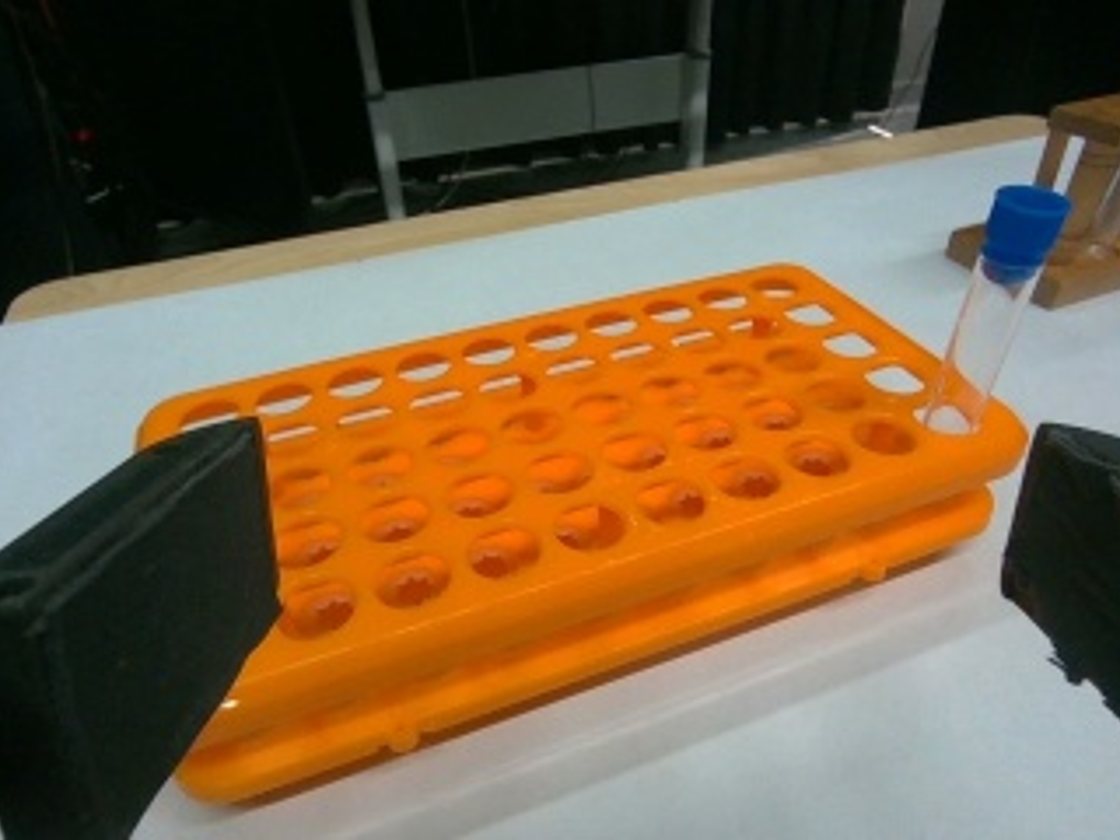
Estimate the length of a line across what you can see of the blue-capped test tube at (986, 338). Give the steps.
Physical size ≈ 6.8 cm
Endpoints: (955, 432), (1037, 187)
Size in the image = sqrt((1037 - 955)^2 + (432 - 187)^2) = 258 px
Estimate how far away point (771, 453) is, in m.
0.210
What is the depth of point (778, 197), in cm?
48.2
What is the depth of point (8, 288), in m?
1.239
